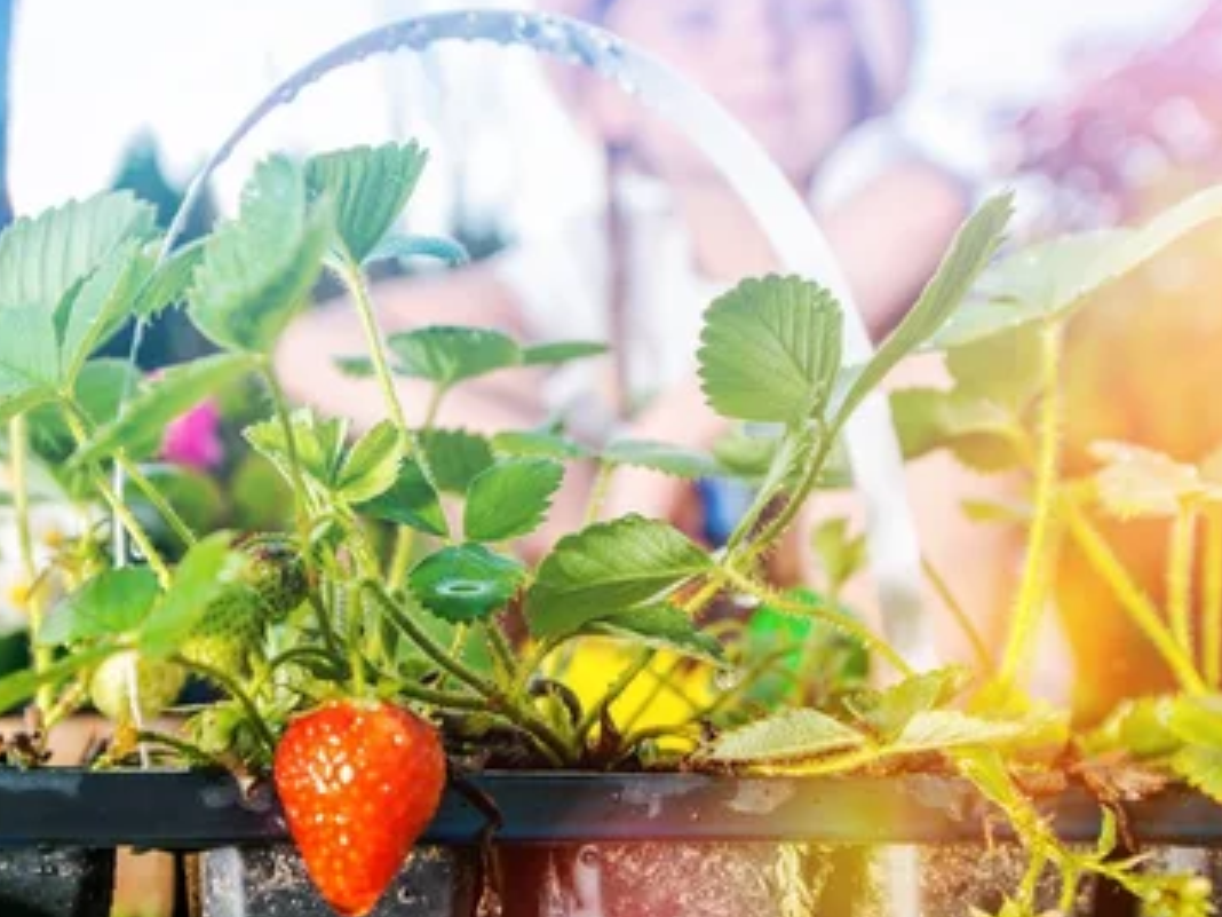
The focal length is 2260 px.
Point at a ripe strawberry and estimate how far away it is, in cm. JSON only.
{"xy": [358, 795], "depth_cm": 45.7}
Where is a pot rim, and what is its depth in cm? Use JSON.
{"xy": [550, 808], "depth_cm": 51.2}
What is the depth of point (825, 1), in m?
1.503
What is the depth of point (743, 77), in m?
1.474
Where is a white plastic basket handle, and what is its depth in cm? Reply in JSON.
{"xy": [743, 180], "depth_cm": 57.7}
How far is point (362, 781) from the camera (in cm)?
45.7
